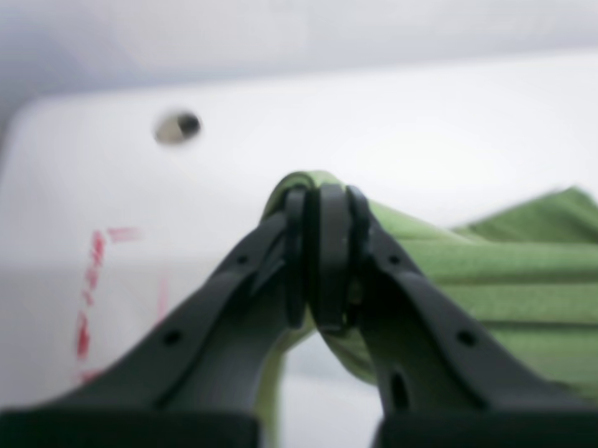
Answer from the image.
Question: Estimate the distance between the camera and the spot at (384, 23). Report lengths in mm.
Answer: 463 millimeters

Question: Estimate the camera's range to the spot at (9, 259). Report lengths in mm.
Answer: 400 millimeters

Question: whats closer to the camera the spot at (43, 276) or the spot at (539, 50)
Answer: the spot at (43, 276)

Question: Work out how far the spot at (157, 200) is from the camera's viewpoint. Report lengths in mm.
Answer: 424 millimeters

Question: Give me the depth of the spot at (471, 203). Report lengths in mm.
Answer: 370 millimeters

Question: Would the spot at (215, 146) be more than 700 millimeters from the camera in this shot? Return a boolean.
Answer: false

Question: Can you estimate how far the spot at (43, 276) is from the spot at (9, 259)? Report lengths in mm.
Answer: 51 millimeters

